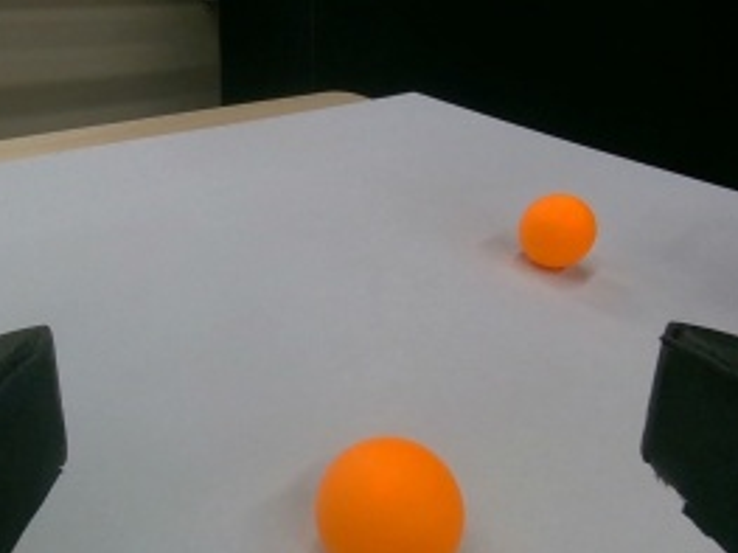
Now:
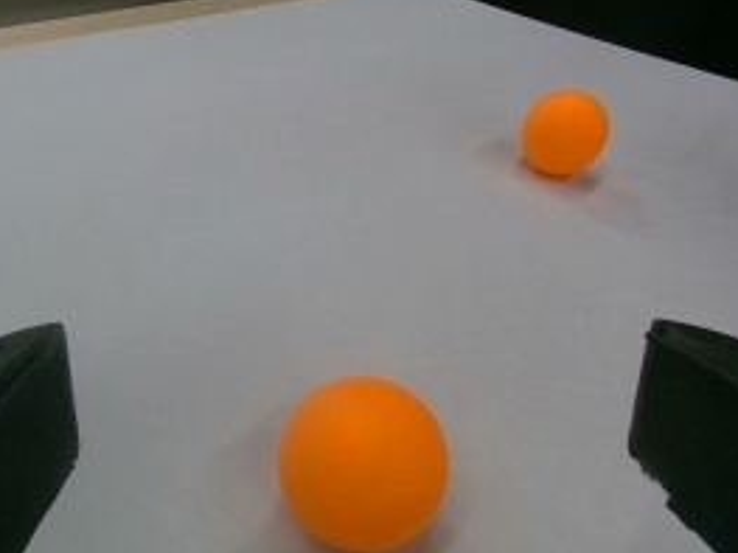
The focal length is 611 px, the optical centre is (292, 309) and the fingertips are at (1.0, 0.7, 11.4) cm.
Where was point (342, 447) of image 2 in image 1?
[372, 494]
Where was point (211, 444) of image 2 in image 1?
[251, 501]
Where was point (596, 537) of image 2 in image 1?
out of view
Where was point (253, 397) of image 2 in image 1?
[287, 460]
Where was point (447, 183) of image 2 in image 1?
[453, 274]
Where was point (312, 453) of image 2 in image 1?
[345, 502]
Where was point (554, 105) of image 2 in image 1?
[548, 206]
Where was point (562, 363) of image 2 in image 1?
[565, 432]
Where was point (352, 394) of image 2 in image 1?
[379, 450]
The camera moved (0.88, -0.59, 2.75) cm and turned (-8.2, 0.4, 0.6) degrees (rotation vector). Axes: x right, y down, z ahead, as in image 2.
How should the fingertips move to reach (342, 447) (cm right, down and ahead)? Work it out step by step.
Match in image 1: (372, 494)
Lens distortion: small
Without the rotation = (372, 494) rotated by (8.2, -0.4, -0.6) degrees = (367, 401)
Disparity in y = 401 - 447 = -46 px
Pixels from centre = 401 - 309 = 92 px
Depth = (focal length × move down - pixels from centre × move ahead) / disparity = (611 × (-0.59) - 92 × 2.75) / (-46) = (-360.49 - 253) / (-46) = -613.49 / (-46) = 13.3 cm
Right of the camera = (x - centre x) × depth / focal length = (342 - 292) × 13.3 / 611 = 1.1 cm
Down from the camera = (y - centre y) × depth / focal length = (447 - 309) × 13.3 / 611 = 3.0 cm
From the fingertips = (right, down, depth) - fingertips = (1.1, 3.0, 13.3) - (1.0, 0.7, 11.4) = (0.1, 2.3, 1.9) cm
Would closing now pinch that exact spot? no
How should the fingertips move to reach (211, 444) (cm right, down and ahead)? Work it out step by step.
Match in image 1: (251, 501)
Lens distortion: small
Without the rotation = (251, 501) rotated by (8.2, -0.4, -0.6) degrees = (250, 409)
Disparity in x = 250 - 211 = 39 px
Pixels from centre = 250 - 292 = -42 px
Depth = (focal length × move right - pixels from centre × move ahead) / disparity = (611 × 0.88 - (-42) × 2.75) / 39 = (537.68 - (-115.5)) / 39 = 653.18 / 39 = 16.7 cm
Right of the camera = (x - centre x) × depth / focal length = (211 - 292) × 16.7 / 611 = -2.2 cm
Down from the camera = (y - centre y) × depth / focal length = (444 - 309) × 16.7 / 611 = 3.7 cm
From the fingertips = (right, down, depth) - fingertips = (-2.2, 3.7, 16.7) - (1.0, 0.7, 11.4) = (-3.2, 3.0, 5.3) cm
Would closing now pinch that exact spot? no
